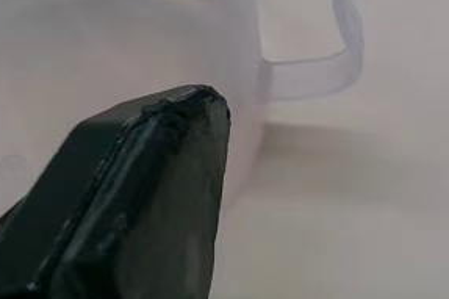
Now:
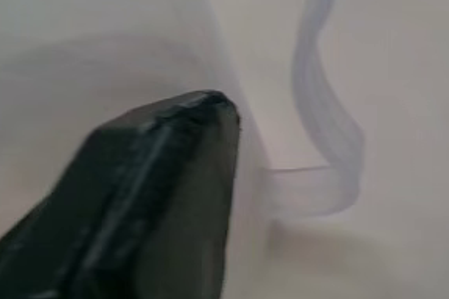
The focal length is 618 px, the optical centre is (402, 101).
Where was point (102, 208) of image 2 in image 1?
on the gripper
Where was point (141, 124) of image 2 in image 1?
on the gripper
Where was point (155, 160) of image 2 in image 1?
on the gripper
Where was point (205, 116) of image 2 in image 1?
on the gripper
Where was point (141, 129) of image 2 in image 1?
on the gripper
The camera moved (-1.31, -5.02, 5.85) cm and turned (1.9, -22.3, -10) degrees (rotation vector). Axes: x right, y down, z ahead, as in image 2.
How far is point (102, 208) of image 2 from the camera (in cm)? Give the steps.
In image 1: it moves with the camera, so can't triangulate
Depth by eye: about 6.1 cm
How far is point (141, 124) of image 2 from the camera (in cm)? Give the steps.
In image 1: it moves with the camera, so can't triangulate
Depth by eye: about 7.5 cm
